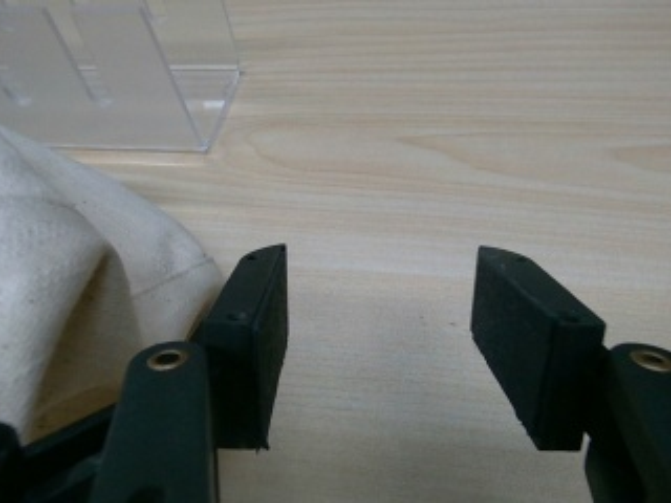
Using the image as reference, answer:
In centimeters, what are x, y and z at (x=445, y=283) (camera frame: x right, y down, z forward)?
(3.9, 1.1, 16.0)

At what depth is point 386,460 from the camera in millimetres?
130

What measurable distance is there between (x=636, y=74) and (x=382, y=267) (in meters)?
0.164

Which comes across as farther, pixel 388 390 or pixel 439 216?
pixel 439 216

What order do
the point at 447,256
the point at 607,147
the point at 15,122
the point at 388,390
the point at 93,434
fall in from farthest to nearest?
1. the point at 15,122
2. the point at 607,147
3. the point at 447,256
4. the point at 388,390
5. the point at 93,434

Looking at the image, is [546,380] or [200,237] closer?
[546,380]

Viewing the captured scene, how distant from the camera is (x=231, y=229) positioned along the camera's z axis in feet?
0.604

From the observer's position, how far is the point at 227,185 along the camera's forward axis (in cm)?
19.9

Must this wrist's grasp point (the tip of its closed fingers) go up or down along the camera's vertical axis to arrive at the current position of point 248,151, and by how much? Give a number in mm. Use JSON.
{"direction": "up", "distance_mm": 52}

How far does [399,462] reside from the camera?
0.129 meters

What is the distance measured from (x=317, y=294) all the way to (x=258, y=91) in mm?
126

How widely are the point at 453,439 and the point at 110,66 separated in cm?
18.6

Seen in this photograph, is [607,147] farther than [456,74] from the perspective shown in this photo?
No

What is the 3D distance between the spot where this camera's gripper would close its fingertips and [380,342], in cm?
4.5

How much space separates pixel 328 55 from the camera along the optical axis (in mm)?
247

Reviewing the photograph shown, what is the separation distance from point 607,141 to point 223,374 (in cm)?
19.2

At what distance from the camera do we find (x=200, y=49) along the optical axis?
250 millimetres

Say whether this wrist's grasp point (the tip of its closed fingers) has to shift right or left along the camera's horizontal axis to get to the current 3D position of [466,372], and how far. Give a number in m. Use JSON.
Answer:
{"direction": "right", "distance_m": 0.030}

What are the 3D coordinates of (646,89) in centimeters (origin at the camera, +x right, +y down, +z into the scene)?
(14.5, -7.6, 20.9)

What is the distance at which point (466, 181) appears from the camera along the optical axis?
18.6 centimetres

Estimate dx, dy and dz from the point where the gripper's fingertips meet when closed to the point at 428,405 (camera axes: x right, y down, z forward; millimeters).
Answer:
(18, 40, 25)

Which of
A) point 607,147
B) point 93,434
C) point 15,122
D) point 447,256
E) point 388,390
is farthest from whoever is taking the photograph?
point 15,122

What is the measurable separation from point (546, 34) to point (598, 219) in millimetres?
126

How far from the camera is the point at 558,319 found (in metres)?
0.067

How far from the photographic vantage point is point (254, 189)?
7.70 inches

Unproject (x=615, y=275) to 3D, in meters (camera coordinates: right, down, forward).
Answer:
(0.097, 0.008, 0.155)

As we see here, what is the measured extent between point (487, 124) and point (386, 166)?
0.171ft
